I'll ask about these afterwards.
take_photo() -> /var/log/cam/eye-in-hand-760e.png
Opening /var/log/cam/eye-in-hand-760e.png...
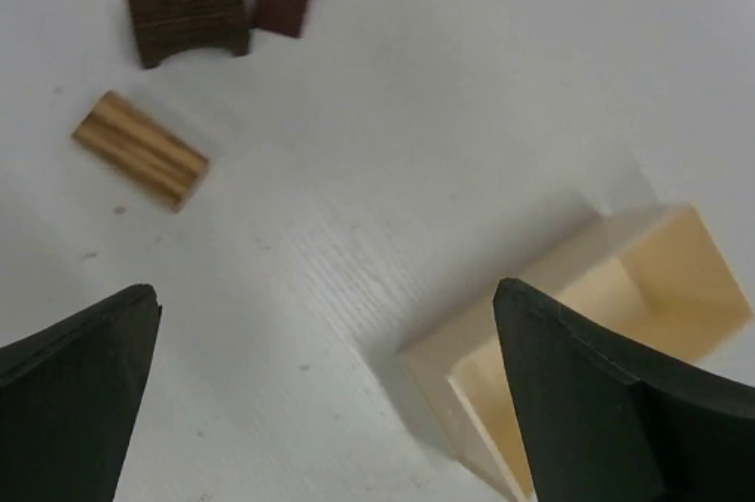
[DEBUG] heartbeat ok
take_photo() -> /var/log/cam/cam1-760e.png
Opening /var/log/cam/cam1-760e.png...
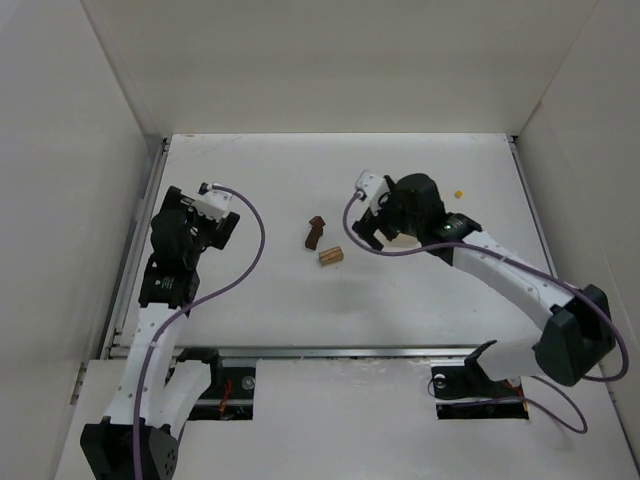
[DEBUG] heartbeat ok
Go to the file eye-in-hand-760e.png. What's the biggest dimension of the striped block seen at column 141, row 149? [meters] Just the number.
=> 0.062
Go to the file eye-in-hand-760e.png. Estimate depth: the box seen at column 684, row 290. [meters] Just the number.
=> 0.338
